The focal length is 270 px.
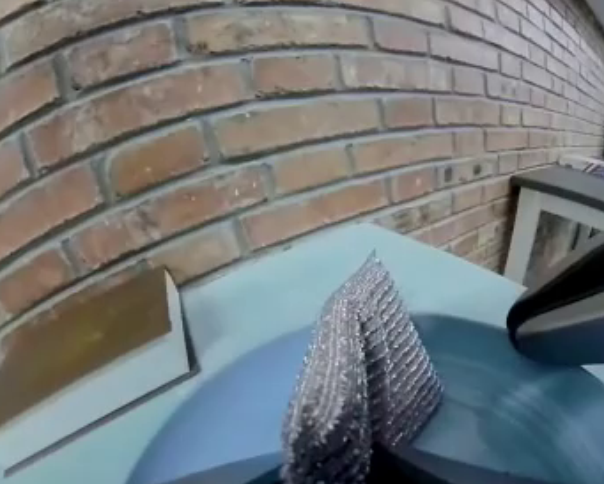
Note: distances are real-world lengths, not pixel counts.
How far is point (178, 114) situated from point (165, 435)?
29.9 cm

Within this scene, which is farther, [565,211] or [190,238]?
[565,211]

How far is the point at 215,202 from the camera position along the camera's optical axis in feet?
1.067

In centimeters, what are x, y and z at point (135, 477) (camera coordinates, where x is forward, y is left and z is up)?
(8.7, 8.6, -10.5)

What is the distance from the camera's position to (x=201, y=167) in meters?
0.309

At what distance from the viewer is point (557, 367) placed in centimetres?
8.9

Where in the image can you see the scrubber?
(355, 390)

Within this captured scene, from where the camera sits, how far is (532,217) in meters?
0.590

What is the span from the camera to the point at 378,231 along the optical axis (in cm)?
37.4

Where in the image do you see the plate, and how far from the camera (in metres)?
(539, 417), 0.083 metres

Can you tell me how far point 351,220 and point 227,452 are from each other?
0.357 m

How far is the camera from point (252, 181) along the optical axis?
33.8 cm

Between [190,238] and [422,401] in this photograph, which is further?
[190,238]

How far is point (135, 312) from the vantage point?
8.35 inches

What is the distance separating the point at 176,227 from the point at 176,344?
0.166 meters

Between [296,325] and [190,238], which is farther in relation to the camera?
[190,238]

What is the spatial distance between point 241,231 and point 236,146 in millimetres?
102

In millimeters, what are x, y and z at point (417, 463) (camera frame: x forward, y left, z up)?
(59, -35, -68)

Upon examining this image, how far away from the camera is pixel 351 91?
36.4 centimetres
